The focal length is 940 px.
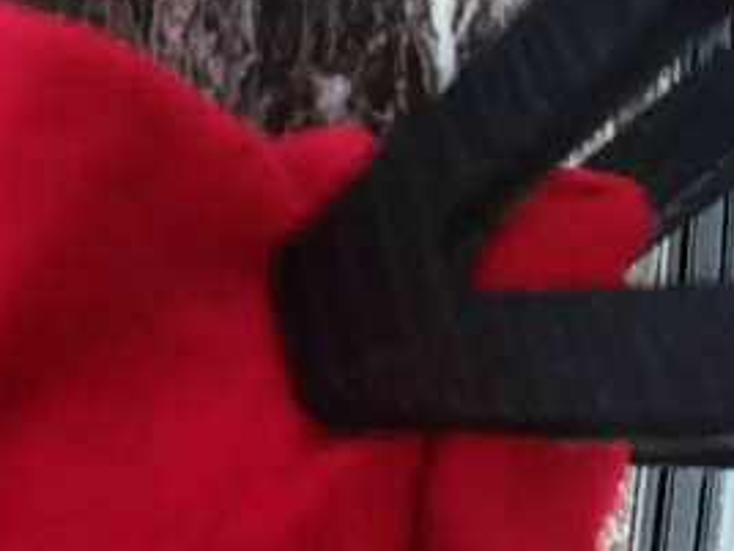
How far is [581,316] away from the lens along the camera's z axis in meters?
0.060

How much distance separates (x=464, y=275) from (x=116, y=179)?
0.026 metres

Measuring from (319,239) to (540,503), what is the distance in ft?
0.091

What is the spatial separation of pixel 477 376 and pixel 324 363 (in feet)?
0.044

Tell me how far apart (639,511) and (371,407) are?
0.114 meters

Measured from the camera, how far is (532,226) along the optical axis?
0.249 feet

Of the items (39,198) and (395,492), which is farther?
(395,492)

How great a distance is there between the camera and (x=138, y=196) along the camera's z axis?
6.6cm

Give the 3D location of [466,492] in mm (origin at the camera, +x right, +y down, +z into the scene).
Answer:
(8, 18, 76)

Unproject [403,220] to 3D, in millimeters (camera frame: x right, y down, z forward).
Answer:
(3, -4, 69)

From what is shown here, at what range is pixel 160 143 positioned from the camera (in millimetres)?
67

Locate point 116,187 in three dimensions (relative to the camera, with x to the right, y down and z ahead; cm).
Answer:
(-1.8, -0.6, 6.4)

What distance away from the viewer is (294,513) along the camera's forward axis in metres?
0.074

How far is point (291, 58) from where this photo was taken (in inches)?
3.55

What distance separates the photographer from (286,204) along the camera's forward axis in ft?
0.254

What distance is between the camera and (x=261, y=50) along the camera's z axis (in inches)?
3.41

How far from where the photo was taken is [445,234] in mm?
68

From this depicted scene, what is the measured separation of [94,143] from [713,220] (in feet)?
0.554

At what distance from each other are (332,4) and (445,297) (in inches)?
1.62

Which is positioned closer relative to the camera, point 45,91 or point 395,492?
point 45,91
